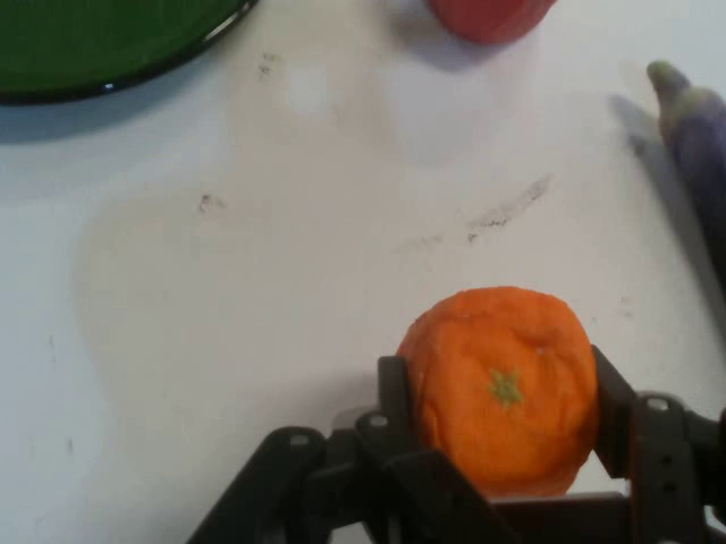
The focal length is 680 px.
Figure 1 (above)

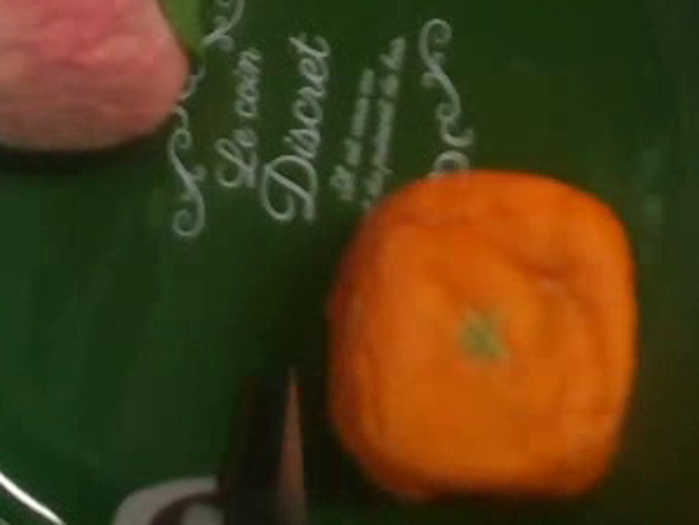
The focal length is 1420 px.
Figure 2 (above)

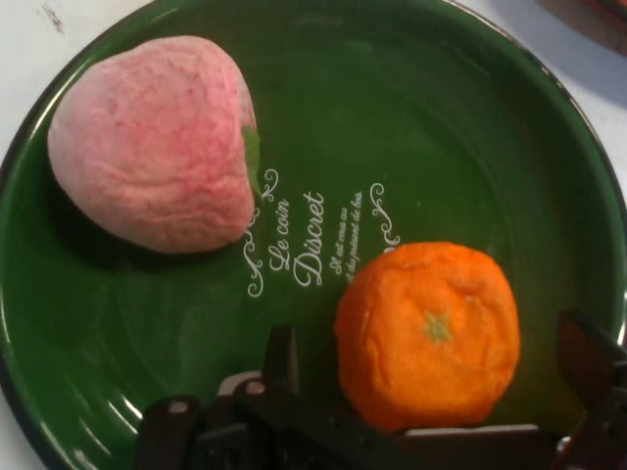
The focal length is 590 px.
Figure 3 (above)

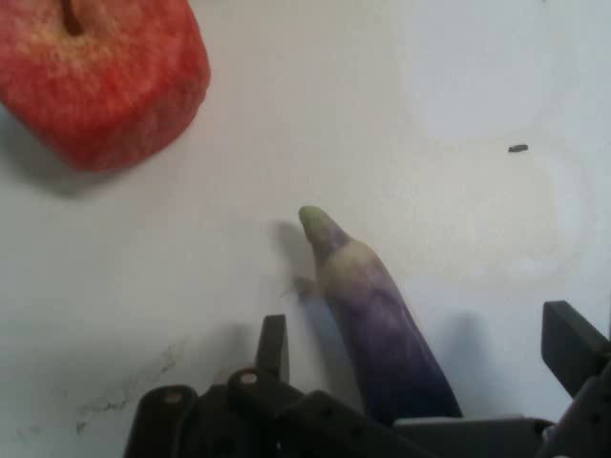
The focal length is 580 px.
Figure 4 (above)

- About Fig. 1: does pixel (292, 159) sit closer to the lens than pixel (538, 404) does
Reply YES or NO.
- NO
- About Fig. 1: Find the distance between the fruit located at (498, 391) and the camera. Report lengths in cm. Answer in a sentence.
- The depth is 15.0 cm.
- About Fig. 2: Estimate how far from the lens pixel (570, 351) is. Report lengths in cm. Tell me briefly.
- Roughly 23.9 cm.
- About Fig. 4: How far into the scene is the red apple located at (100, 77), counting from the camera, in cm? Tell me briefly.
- 16.6 cm from the camera.
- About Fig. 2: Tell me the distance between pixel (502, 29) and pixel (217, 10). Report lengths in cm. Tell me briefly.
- Roughly 5.9 cm in a straight line.
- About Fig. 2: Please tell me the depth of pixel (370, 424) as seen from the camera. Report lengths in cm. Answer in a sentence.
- The camera is 24.2 cm from pixel (370, 424).
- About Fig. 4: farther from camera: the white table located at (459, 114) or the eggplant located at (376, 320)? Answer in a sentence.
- It's the white table.
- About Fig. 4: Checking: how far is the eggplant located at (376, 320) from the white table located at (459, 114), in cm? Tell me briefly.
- approx 9.6 cm
